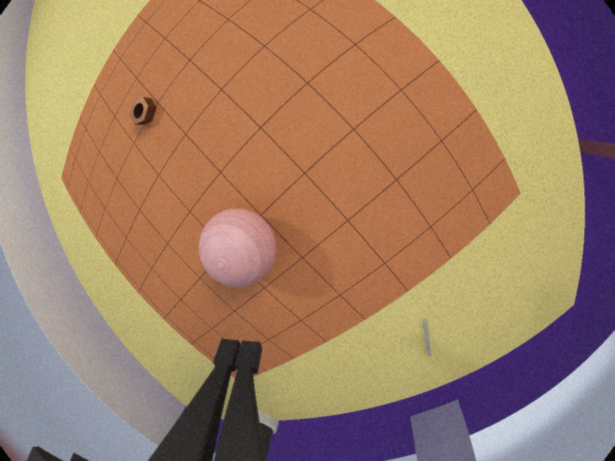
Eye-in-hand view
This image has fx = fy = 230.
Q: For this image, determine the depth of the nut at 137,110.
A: 17.4 cm.
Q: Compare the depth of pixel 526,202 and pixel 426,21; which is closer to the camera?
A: Pixel 426,21.
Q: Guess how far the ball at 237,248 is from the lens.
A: 15.1 cm.
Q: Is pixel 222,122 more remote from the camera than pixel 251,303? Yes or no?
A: No.
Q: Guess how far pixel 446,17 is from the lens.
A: 12.1 cm.
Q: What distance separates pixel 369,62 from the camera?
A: 14.9 cm.
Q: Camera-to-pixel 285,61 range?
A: 15.7 cm.
